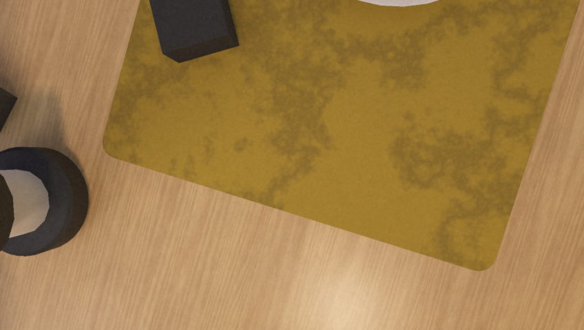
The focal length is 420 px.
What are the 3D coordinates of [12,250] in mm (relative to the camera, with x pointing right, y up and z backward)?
(-297, -91, -445)

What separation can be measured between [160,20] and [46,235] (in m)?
0.253

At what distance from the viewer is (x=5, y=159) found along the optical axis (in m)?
0.443

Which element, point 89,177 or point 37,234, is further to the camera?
point 89,177

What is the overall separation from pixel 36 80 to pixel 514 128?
51.8 cm

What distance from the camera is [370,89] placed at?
43.4cm

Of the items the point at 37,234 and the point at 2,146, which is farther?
the point at 2,146

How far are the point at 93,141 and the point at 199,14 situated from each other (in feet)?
0.622

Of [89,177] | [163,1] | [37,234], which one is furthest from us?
[89,177]

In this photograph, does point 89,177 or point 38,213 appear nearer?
point 38,213

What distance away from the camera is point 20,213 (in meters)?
0.399

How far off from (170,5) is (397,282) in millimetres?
361

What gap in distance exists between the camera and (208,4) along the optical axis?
1.327 feet

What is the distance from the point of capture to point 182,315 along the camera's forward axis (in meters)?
0.462

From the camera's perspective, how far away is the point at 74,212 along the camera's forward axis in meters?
0.443

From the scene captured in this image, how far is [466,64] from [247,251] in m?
0.298

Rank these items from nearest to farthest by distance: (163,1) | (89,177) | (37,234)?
(163,1) → (37,234) → (89,177)

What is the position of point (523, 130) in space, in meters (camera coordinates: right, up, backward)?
(0.230, 0.035, -0.418)

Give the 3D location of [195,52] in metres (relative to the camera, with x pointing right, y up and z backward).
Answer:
(-0.100, 0.116, -0.432)

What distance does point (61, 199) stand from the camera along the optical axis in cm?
43.7

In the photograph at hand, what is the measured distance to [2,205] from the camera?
14.17 inches

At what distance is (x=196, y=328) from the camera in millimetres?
461

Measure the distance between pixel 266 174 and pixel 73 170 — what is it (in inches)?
8.29
